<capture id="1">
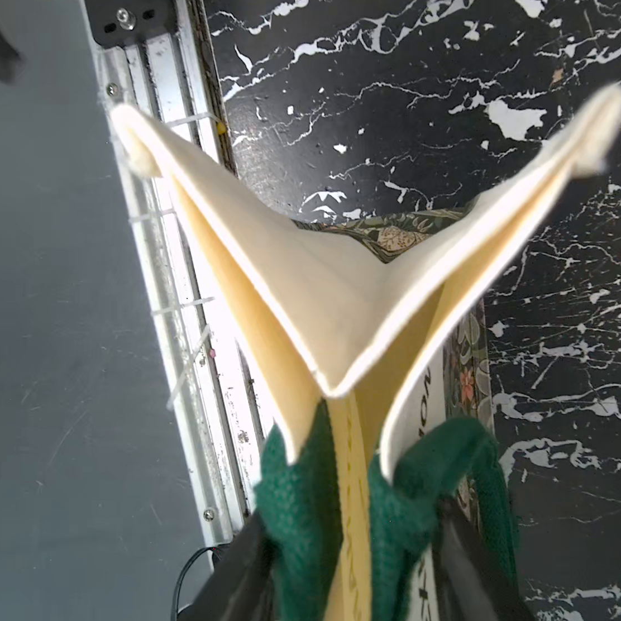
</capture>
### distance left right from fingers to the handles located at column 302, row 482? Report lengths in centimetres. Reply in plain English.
Seen from the wrist camera, the handles located at column 302, row 482 is offset from the fingertips by 1.1 cm left.

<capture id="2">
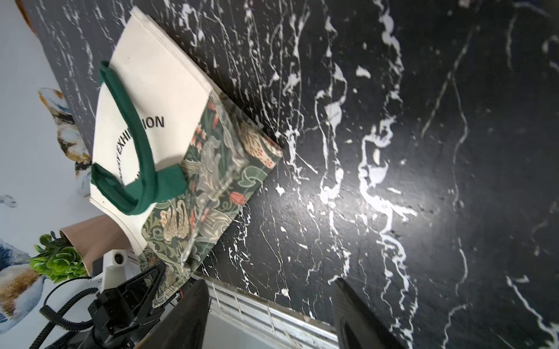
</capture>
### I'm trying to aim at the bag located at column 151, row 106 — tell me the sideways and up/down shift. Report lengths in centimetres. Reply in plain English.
The in-plane displacement between the gripper axis and the bag located at column 151, row 106 amounts to 15.5 cm left and 5.2 cm up.

